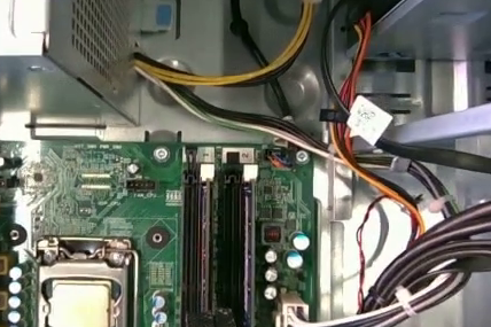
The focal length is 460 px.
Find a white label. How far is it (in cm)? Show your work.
Location: (368, 121)
Edges: (350, 110), (382, 132)
Size in pixels = √((382 - 350)² + (132 - 110)²) = 39 px
Real size ≈ 1.3 cm
Depth = focal length × real size / size in pixels = 460 × 1.3 / 39 = 15.3 cm
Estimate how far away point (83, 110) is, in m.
0.188
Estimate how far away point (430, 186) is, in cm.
19.6
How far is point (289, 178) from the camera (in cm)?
23.5
